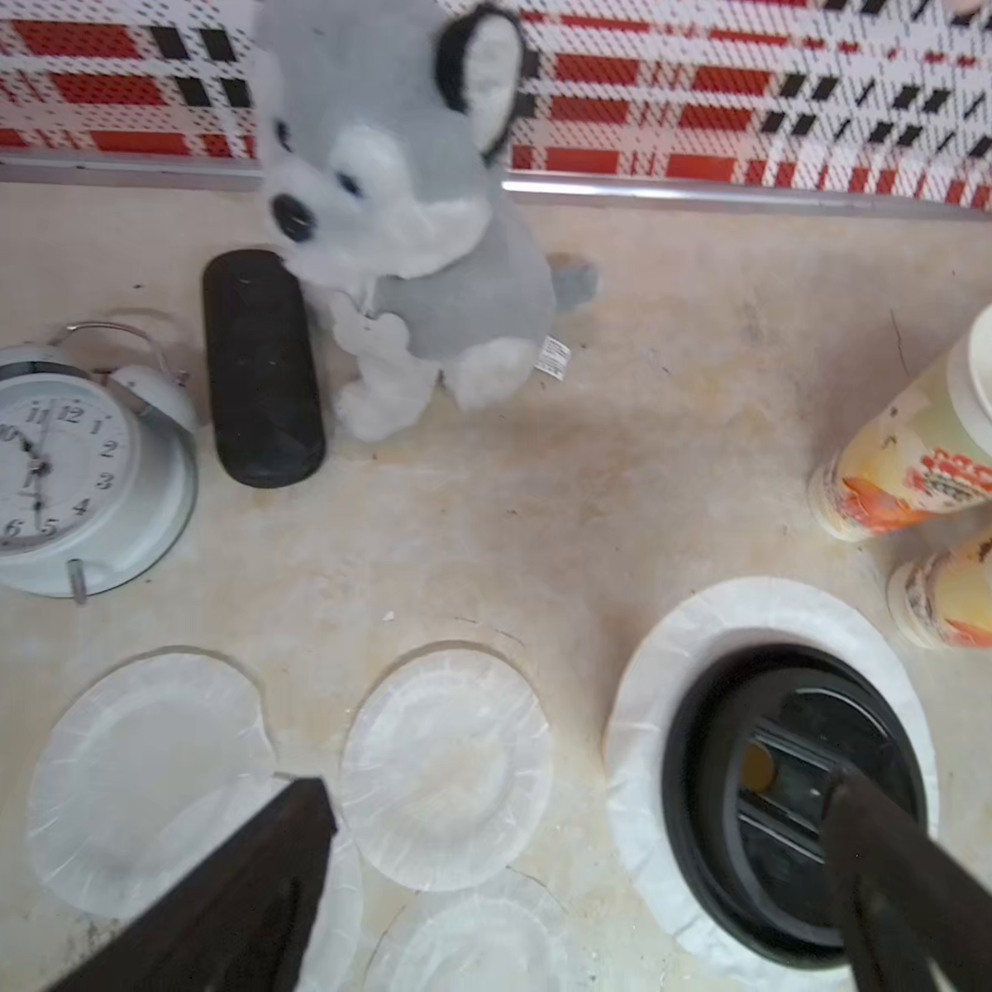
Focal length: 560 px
As a diptych made by cutting this image in two, which panel omits the alarm clock @ <61, 460>, right or left?
=> right
After a horizontal flip of the picture, would the alarm clock @ <61, 460> sit further to the left or right than the grey plush dog @ <380, 84>?
=> right
If the photo is cropped starting at the upper edge, would the grey plush dog @ <380, 84> be removed before the alarm clock @ <61, 460>?
=> yes
Suppose a haze effect is added that grows stronger toward the top of the picture; which of the alarm clock @ <61, 460> or the grey plush dog @ <380, 84> looks hazier?
=> the grey plush dog
